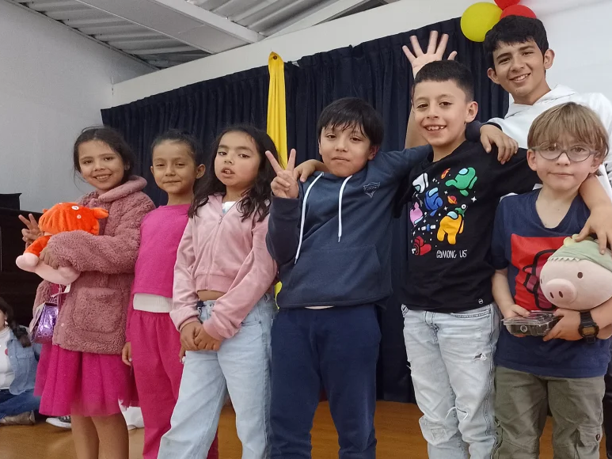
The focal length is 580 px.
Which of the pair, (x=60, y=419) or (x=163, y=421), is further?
(x=60, y=419)

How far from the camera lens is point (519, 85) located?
159 centimetres

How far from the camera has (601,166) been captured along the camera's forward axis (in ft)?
4.76

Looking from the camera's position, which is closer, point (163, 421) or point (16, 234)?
point (163, 421)

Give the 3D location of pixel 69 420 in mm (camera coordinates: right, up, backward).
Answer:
(-1269, -1025, -3118)

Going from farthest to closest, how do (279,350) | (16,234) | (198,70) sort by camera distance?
(198,70)
(16,234)
(279,350)

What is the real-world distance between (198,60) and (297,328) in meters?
4.00

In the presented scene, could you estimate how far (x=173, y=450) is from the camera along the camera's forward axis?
1.56 m

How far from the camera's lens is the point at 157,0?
157 inches

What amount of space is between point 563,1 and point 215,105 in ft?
8.75

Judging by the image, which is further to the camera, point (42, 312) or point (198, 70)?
point (198, 70)

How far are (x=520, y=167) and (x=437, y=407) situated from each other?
609 mm

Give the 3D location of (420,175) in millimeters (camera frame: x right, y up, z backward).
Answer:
(298, 142, -1510)

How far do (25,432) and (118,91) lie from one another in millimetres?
3339

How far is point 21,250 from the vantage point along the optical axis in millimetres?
3898

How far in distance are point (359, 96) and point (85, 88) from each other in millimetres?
2664

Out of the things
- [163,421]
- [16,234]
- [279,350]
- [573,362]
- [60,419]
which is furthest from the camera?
[16,234]

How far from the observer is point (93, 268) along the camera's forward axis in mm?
1818

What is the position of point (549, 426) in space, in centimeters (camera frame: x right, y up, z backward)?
(119, -97, -282)

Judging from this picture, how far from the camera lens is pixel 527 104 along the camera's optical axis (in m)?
1.63

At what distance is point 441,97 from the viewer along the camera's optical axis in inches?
57.2

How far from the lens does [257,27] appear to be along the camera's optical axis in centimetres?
458

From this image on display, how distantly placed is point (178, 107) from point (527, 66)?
12.7ft
